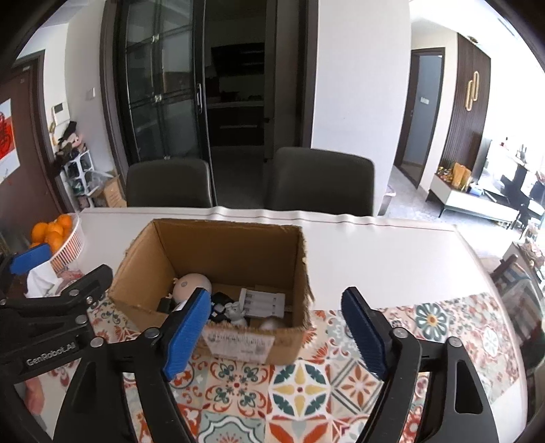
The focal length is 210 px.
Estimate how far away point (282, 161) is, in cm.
69.4
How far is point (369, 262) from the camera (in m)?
0.437
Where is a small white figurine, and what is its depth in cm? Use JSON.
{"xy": [237, 312], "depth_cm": 30.9}
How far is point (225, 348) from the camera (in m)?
0.222
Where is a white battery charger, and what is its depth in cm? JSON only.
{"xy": [262, 302], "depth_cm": 33.1}
